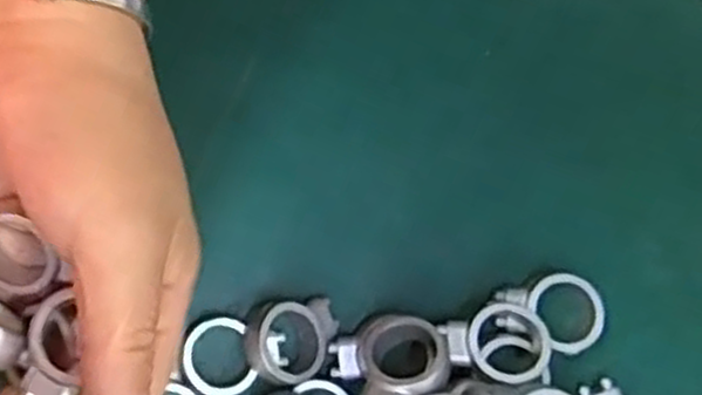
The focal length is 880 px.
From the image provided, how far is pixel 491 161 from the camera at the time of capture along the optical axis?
326 mm

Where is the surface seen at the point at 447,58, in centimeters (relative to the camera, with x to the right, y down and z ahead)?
(3.3, -5.0, 32.7)

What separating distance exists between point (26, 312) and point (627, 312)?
0.202 m

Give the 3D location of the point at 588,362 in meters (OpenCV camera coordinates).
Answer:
(0.075, 0.054, 0.318)

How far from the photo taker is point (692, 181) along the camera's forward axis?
1.116 ft

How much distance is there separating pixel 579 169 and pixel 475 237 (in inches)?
1.80

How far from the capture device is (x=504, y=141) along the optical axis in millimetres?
328

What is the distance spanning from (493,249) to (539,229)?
0.018m

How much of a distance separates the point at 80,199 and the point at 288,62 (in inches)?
5.11

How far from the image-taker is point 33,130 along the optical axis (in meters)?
0.206

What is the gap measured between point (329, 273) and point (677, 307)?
12.0 centimetres

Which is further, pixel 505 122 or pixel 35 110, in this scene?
pixel 505 122

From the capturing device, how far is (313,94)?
315mm

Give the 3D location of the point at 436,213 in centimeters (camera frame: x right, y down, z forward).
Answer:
(2.8, 0.5, 31.8)

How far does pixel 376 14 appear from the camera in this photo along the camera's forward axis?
1.063ft

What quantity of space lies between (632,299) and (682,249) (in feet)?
0.086

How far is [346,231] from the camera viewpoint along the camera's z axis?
310mm

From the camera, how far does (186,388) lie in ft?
0.935

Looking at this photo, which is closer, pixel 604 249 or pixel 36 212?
pixel 36 212

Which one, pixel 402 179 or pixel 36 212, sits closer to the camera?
pixel 36 212

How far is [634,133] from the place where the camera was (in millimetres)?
338
